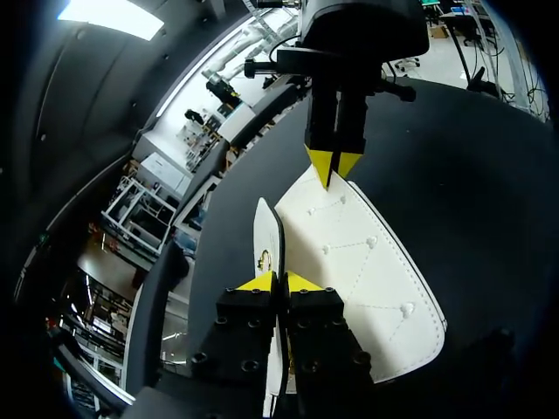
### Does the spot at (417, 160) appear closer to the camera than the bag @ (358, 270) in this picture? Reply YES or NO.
NO

